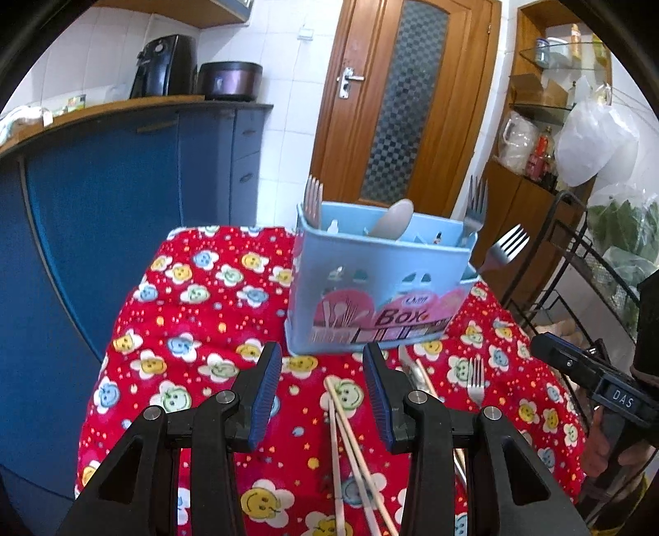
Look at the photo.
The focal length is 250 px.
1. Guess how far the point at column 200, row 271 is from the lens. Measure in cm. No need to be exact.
32 centimetres
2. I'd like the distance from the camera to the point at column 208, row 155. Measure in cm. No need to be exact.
74 centimetres
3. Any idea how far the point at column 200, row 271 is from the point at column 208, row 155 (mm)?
635 millimetres
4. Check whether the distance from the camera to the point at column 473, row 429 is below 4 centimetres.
no
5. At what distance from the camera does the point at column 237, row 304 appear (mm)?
286 millimetres
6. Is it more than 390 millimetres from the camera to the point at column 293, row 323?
no
